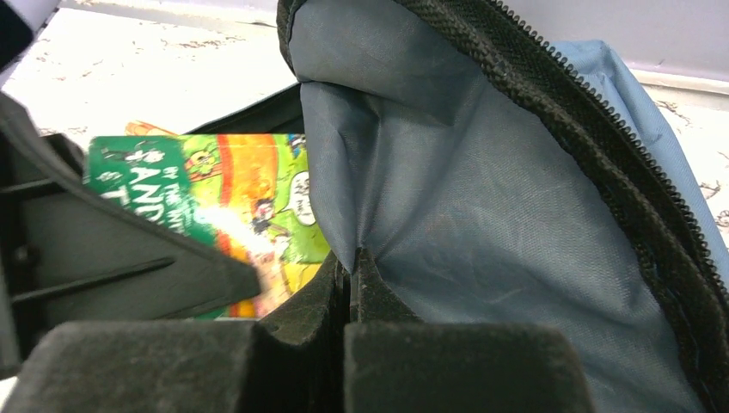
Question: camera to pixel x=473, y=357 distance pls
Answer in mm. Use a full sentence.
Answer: From the lens, pixel x=473, y=357 is about 32mm away.

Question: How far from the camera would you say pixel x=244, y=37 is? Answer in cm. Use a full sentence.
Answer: From the lens, pixel x=244, y=37 is about 44.1cm away.

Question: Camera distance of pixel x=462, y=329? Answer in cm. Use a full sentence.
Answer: Pixel x=462, y=329 sits 3.3cm from the camera.

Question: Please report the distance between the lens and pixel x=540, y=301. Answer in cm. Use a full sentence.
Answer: The estimated depth of pixel x=540, y=301 from the camera is 16.3cm.

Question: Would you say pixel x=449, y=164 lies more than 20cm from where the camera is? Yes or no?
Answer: No

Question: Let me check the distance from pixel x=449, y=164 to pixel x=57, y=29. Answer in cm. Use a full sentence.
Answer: The distance separating pixel x=449, y=164 and pixel x=57, y=29 is roughly 60.7cm.

